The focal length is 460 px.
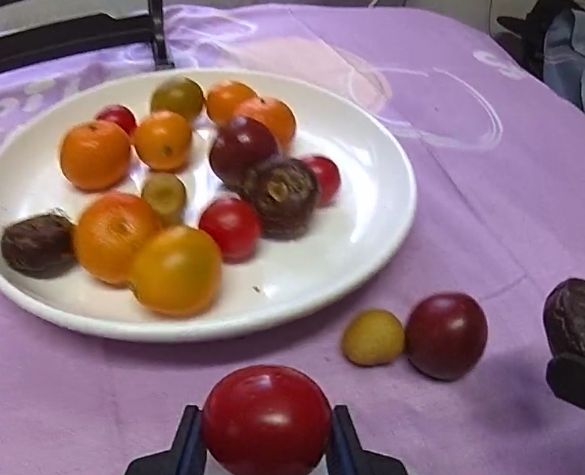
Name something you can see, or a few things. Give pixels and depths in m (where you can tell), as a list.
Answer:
- yellow fruit [371,337]: 0.193 m
- red tomato [267,425]: 0.097 m
- white plate [345,265]
- red plum [446,335]: 0.184 m

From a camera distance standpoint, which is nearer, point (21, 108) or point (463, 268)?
point (463, 268)

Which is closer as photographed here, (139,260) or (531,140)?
(139,260)

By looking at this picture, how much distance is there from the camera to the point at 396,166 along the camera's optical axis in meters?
0.269

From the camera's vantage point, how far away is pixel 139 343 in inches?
7.76

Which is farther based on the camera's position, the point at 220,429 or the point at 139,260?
the point at 139,260

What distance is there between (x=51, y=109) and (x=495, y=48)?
0.535m

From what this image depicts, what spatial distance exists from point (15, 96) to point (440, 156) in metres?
0.377

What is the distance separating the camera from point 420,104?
1.264 ft

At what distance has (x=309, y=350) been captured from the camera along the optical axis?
205mm

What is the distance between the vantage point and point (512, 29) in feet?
3.512

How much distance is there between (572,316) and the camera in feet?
0.446

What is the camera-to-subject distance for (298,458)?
98 mm

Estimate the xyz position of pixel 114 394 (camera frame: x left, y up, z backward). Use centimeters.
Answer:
(7.6, -6.5, -17.7)

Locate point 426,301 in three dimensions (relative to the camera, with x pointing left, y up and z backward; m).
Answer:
(-0.060, -0.027, -0.199)

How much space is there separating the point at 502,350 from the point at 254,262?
0.136 meters

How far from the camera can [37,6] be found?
2.722 ft

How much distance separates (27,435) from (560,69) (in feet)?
3.880
